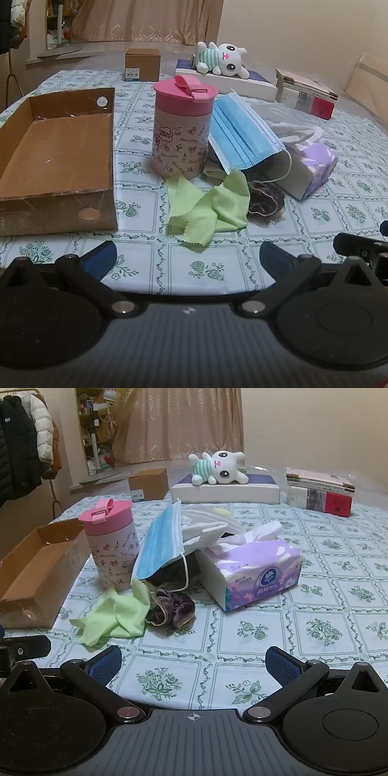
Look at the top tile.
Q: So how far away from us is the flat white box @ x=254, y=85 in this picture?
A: roughly 67.3 cm
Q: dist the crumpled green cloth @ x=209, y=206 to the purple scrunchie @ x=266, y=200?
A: roughly 7.7 cm
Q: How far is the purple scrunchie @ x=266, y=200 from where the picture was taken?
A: roughly 28.7 cm
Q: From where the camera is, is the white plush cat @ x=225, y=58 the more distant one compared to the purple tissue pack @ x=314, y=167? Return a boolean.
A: true
